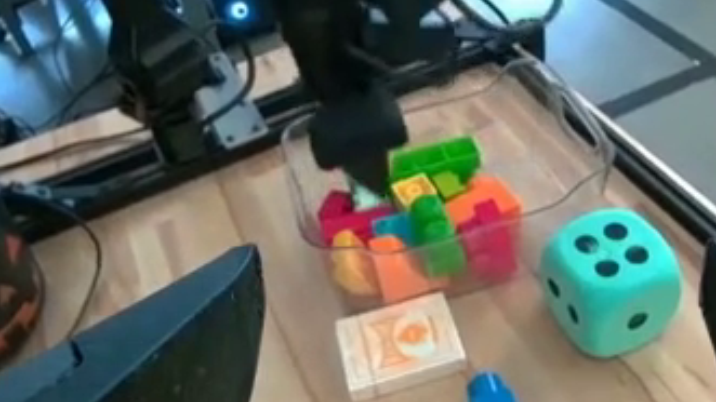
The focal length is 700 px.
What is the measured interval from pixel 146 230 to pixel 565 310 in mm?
423

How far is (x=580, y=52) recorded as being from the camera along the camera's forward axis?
89.82 inches

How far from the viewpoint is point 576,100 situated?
70.5 cm

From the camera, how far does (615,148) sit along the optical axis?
0.664 metres

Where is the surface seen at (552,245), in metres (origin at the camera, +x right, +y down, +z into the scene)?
(0.148, 0.033, 0.524)

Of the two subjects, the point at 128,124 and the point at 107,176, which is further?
the point at 128,124

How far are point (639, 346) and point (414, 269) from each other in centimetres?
18.5

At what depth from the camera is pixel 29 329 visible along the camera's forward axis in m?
0.641

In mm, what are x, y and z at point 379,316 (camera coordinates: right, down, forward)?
(19, 93, 576)

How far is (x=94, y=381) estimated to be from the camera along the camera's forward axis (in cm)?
6.9

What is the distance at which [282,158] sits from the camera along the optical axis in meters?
0.774

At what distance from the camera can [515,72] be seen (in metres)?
0.805

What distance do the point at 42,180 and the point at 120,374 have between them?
78.8cm

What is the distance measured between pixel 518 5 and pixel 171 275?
219.2 cm

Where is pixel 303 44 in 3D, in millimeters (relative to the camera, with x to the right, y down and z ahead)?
(-35, -104, 469)

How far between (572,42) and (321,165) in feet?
6.874

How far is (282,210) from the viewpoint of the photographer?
714mm

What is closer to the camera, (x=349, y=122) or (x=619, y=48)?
(x=349, y=122)

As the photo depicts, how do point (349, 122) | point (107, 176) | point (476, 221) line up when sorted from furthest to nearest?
point (107, 176), point (476, 221), point (349, 122)

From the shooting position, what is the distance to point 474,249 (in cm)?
57.4

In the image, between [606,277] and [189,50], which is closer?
[606,277]

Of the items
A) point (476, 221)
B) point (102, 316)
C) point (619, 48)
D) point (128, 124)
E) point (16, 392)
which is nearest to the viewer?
point (16, 392)

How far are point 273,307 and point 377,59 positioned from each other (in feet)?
0.825
